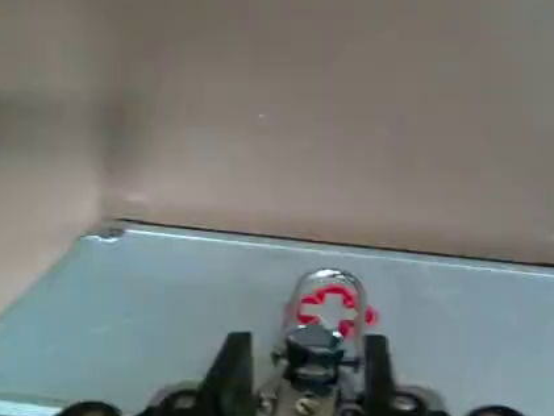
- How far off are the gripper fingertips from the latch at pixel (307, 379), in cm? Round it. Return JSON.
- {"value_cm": 1}
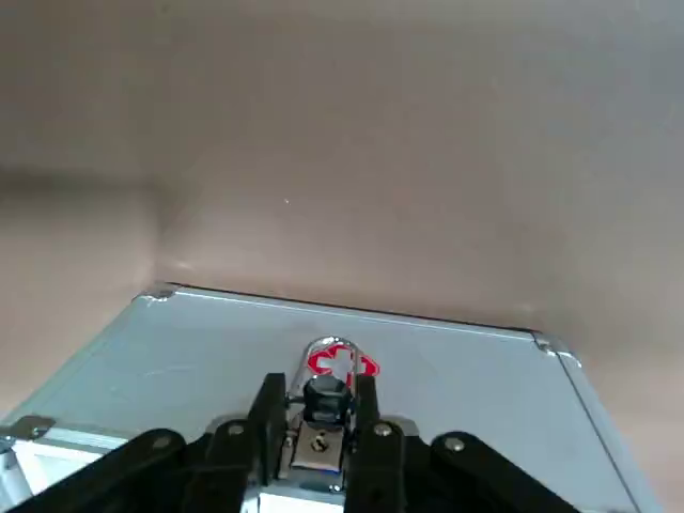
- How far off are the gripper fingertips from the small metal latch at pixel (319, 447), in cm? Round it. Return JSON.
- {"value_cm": 2}
